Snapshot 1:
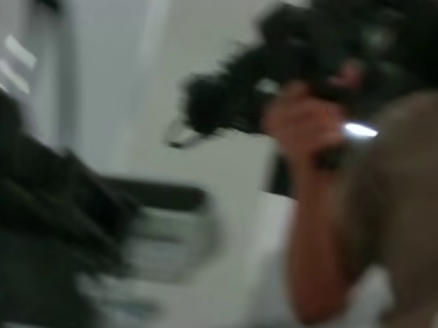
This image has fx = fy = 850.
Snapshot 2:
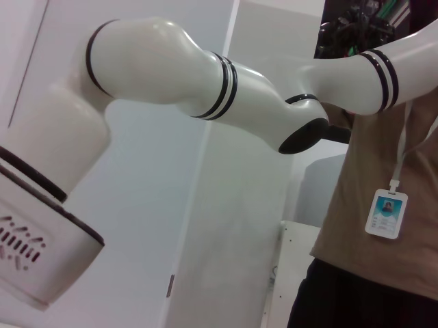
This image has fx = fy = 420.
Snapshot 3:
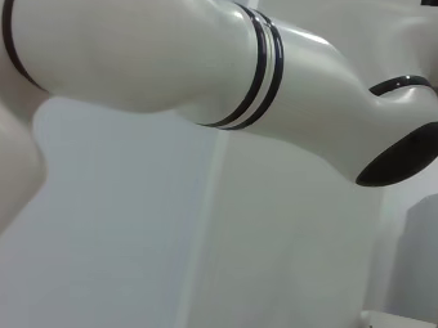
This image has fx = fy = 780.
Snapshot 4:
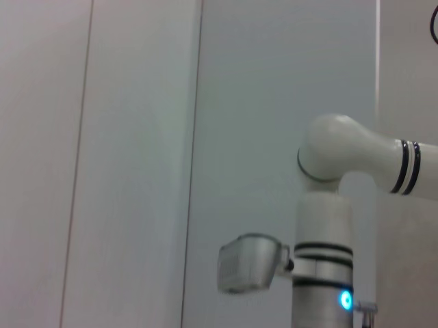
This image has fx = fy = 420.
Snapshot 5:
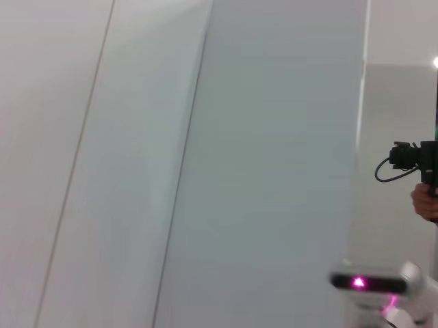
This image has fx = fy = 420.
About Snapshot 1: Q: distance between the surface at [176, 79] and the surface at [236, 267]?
Close to 0.48m.
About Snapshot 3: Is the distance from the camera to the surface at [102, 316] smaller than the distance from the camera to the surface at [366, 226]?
yes
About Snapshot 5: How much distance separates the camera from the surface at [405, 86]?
Roughly 2.06m from the viewpoint.
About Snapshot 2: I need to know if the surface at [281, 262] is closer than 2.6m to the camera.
yes
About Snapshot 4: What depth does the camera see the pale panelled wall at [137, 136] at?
0.74m from the camera.
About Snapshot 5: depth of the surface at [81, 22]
Approximately 0.62m.
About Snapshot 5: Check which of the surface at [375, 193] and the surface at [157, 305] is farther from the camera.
That would be the surface at [375, 193].
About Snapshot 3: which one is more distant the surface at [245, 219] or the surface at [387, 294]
Farther: the surface at [387, 294]
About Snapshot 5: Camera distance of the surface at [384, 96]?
Looks like 2.07m.
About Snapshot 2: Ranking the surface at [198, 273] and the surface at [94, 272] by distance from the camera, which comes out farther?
The surface at [198, 273] is the farther one.
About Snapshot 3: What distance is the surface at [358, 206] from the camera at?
2.00m, roughly.
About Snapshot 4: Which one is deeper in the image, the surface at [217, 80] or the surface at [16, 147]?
I'd go with the surface at [217, 80].
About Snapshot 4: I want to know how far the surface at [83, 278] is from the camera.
Somewhere near 0.61m.
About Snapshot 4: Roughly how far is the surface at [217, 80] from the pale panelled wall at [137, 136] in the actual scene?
About 0.30m, straight-line.
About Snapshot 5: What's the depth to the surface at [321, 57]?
Approximately 0.98m.
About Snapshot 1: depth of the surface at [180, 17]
Depth: 2.11m.
